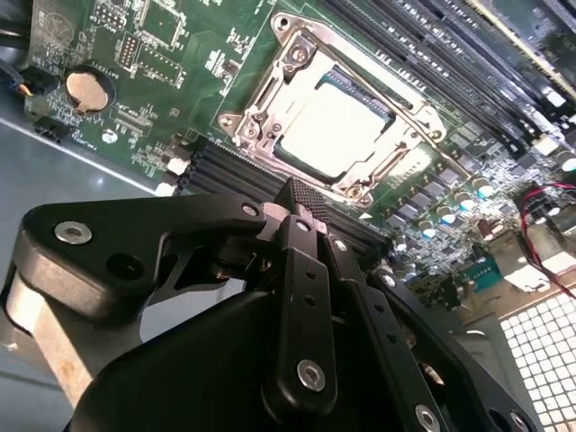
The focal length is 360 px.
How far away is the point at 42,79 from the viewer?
6.77 inches

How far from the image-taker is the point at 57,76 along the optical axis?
0.177 m

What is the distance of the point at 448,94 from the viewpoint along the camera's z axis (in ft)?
0.547

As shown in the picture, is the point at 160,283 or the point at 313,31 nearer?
the point at 160,283

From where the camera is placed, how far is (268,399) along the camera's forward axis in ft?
0.199

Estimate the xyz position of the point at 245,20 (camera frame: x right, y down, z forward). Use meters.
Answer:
(-0.018, -0.084, 0.153)

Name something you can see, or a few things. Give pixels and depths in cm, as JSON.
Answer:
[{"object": "silver cover", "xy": [260, 121], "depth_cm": 17.8}, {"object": "green circuit board", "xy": [180, 62], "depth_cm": 16.7}, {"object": "socket", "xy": [337, 121], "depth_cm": 17.3}, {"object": "round coin battery", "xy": [88, 87], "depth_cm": 17.3}]

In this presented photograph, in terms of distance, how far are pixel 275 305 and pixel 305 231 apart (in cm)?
4.4

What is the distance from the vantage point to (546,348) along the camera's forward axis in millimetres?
201

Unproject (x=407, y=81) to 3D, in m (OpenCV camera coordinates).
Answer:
(0.056, -0.062, 0.164)

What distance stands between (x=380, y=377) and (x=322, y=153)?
13.3 cm

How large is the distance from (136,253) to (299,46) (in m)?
0.121

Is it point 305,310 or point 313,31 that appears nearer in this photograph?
point 305,310

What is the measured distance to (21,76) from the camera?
0.157 meters

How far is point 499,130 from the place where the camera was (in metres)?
0.176

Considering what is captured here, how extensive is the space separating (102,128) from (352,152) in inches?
5.40

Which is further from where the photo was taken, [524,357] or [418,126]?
[524,357]

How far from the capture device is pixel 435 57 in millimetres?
155
